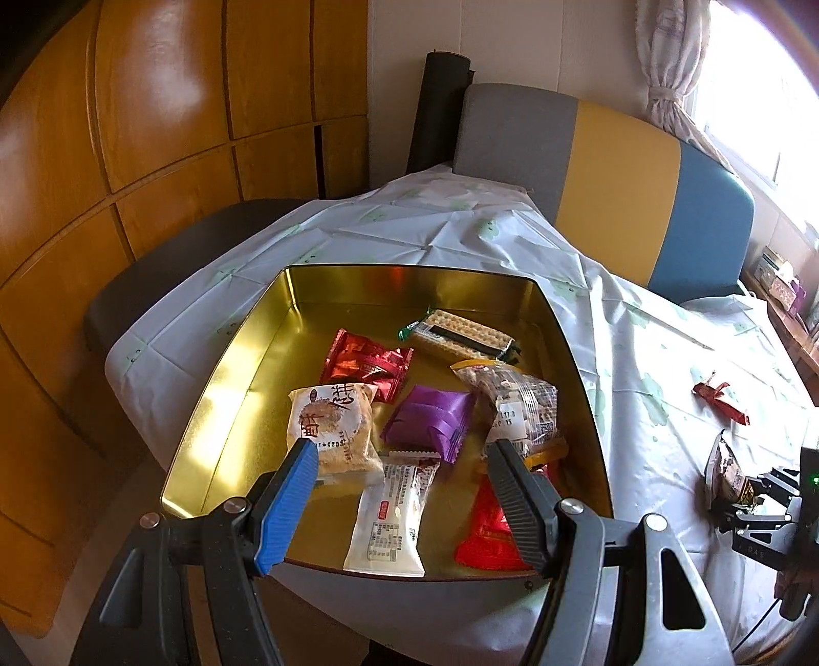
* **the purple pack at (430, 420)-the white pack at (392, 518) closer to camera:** The white pack
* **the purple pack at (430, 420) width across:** 2.1in
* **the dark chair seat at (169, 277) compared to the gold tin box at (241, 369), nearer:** The gold tin box
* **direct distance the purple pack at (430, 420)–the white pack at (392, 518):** 2.7in
